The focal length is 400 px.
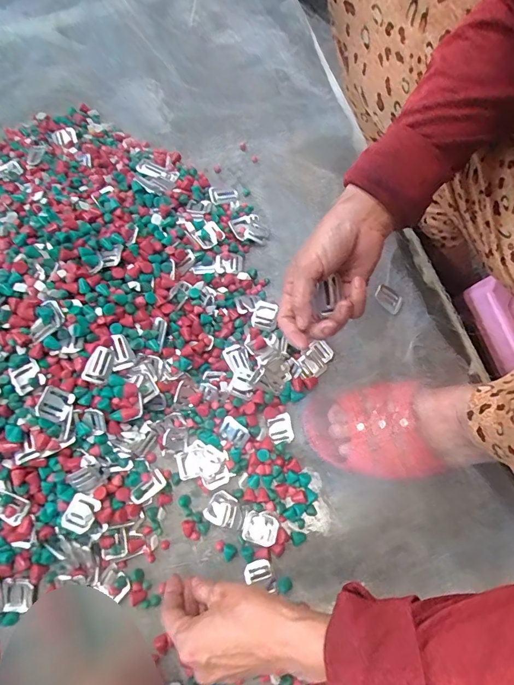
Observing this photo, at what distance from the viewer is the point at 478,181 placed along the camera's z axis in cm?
40.7

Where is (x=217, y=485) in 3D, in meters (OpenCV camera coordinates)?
(-0.043, 0.159, 0.448)

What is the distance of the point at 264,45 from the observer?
0.64m

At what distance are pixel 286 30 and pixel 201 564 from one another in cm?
78.3

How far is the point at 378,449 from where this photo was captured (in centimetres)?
42.2

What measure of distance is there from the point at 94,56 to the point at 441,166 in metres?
0.61

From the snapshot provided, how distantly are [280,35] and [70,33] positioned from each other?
358 mm

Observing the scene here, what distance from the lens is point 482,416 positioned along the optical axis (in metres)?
0.26

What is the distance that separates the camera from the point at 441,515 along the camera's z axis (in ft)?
1.37

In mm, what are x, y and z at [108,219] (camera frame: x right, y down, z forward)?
(-187, -156, 509)

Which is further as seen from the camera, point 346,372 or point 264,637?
point 346,372

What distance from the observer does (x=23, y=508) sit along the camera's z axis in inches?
16.45

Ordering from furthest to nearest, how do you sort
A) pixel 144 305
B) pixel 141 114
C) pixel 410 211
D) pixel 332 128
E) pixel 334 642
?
pixel 141 114 > pixel 332 128 > pixel 144 305 > pixel 410 211 > pixel 334 642

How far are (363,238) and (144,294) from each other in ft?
0.87

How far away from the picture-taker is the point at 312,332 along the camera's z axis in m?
0.36

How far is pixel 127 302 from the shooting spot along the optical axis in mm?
467

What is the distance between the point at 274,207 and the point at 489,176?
270 mm

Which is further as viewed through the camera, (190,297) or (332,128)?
(332,128)

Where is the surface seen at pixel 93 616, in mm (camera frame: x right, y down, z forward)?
(-224, 375, 551)

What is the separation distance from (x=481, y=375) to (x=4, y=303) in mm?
557

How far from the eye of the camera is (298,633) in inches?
10.71

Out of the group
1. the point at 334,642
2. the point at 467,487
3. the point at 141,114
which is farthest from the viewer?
the point at 141,114

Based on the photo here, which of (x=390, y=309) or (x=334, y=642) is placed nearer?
(x=334, y=642)
